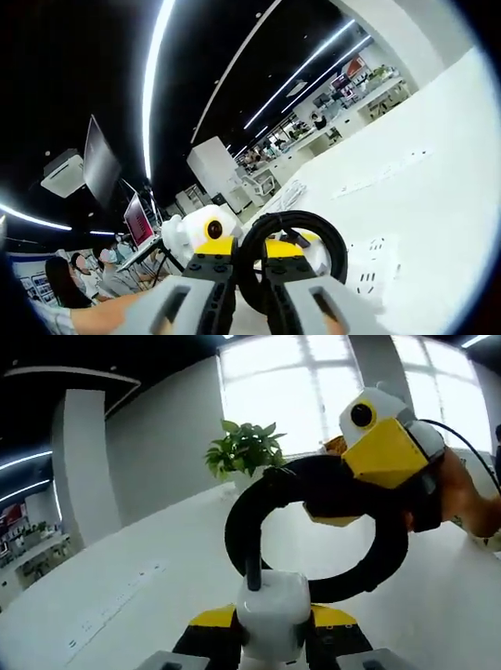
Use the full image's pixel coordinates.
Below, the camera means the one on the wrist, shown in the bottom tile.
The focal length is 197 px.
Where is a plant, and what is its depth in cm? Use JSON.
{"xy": [243, 452], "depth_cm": 77.0}
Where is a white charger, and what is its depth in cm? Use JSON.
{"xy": [274, 610], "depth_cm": 8.8}
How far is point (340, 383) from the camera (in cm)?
180.2
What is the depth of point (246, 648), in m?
0.093
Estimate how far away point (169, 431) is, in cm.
236.0
